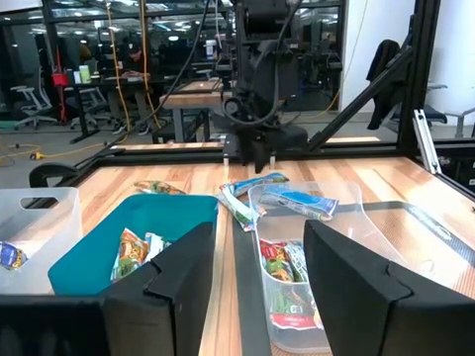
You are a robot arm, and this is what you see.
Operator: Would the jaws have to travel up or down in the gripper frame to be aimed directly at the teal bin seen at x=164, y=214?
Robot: Down.
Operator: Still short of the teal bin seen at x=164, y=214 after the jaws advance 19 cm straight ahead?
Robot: Yes.
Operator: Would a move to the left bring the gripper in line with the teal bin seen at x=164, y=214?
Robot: Yes.
